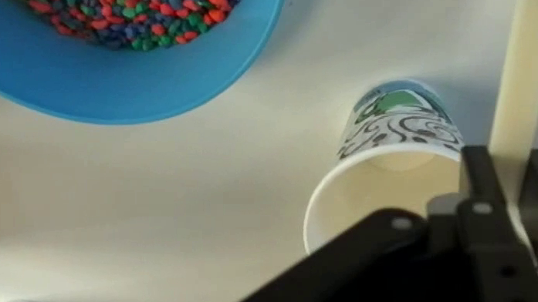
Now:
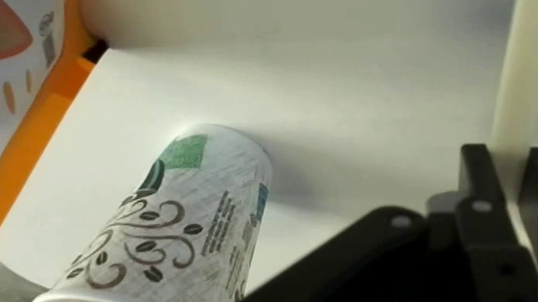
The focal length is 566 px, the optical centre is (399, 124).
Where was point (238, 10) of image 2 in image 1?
[36, 209]
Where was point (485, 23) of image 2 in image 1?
[210, 204]
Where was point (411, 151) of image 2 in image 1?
out of view
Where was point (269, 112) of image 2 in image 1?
[65, 284]
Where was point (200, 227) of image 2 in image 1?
out of view
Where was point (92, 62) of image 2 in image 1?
out of view
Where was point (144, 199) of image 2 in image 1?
out of view
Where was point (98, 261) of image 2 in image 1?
out of view
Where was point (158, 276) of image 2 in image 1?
out of view
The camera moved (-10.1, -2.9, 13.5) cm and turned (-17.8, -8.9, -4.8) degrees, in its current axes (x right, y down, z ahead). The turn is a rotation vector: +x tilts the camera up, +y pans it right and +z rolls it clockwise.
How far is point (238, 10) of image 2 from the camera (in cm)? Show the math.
In image 1: (36, 209)
Lens distortion: small
Corrected for the turn = (36, 209) rotated by (17.8, 8.9, 4.8) degrees = (149, 7)
Shift in x = 149 − 238 = -89 px
Pixels from centre = 149 − 399 = -250 px
Depth = (focal length × move right − pixels from centre × move ahead) / shift = (566 × (-10.1) − (-250) × 13.5) / (-89) = (-5716.6 − (-3375)) / (-89) = -2341.6 / (-89) = 26.3 cm
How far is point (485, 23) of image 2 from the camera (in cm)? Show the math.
In image 1: (210, 204)
Lens distortion: small
Corrected for the turn = (210, 204) rotated by (17.8, 8.9, 4.8) degrees = (305, 15)
Shift in x = 305 − 485 = -180 px
Pixels from centre = 305 − 399 = -94 px
Depth = (focal length × move right − pixels from centre × move ahead) / shift = (566 × (-10.1) − (-94) × 13.5) / (-180) = (-5716.6 − (-1269)) / (-180) = -4447.6 / (-180) = 24.7 cm
